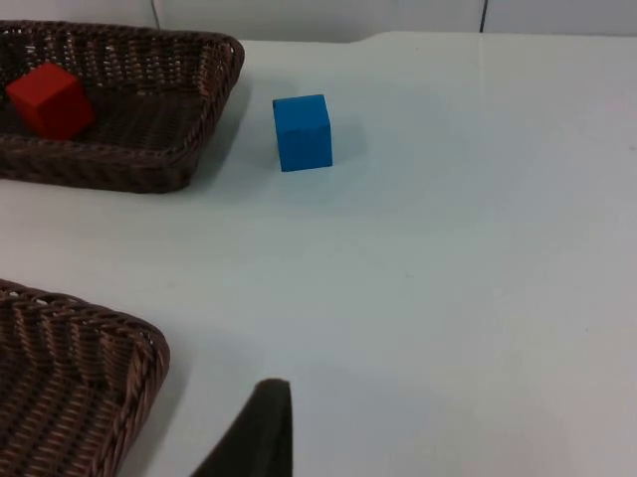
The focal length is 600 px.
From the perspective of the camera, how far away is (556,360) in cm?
43.6

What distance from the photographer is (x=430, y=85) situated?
66.0cm

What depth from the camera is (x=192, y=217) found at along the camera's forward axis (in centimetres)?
54.8

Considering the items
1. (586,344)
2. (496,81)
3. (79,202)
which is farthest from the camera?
(496,81)

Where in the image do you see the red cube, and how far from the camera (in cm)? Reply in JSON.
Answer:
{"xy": [49, 99], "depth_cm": 56.1}

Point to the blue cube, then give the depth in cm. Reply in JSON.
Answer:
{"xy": [304, 132], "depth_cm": 54.9}

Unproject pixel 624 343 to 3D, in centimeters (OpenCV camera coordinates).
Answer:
(22.1, 6.4, 44.2)

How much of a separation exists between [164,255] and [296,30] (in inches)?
14.83

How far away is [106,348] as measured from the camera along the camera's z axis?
0.407 metres

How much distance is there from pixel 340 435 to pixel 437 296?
0.450 ft

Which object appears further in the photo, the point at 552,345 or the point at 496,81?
the point at 496,81

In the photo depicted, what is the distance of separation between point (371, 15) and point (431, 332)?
43.7 centimetres

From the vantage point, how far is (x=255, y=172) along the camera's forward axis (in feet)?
1.911

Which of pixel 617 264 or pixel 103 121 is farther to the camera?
pixel 103 121

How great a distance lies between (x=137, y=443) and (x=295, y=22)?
1.764 feet

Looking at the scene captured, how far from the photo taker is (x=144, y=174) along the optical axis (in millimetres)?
532

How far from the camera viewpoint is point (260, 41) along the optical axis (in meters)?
0.735

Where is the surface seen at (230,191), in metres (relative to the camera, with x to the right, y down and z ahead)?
(-0.082, -0.060, 0.568)

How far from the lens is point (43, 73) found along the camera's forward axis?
0.583 m
